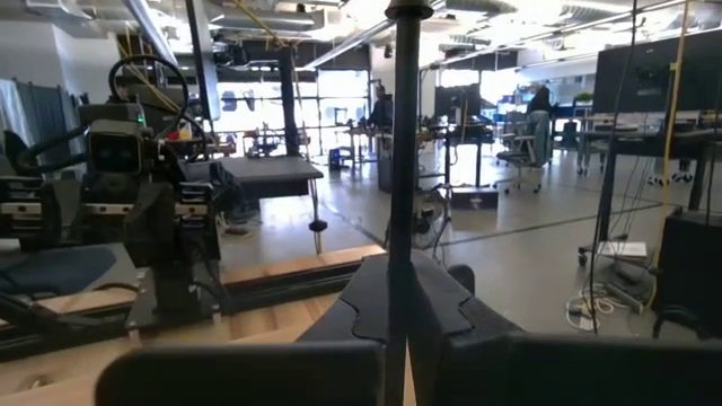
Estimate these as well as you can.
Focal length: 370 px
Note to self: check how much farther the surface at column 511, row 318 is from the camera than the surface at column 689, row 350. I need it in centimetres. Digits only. 194
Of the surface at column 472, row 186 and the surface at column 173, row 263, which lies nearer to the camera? surface at column 173, row 263
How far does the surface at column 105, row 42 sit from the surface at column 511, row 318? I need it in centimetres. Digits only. 586
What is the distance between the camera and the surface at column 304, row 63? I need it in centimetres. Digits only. 526
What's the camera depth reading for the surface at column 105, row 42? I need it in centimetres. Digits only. 486
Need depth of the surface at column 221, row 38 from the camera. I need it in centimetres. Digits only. 510
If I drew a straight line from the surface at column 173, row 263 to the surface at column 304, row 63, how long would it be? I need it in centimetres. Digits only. 523
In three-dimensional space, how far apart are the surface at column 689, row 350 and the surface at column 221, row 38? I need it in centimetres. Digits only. 593
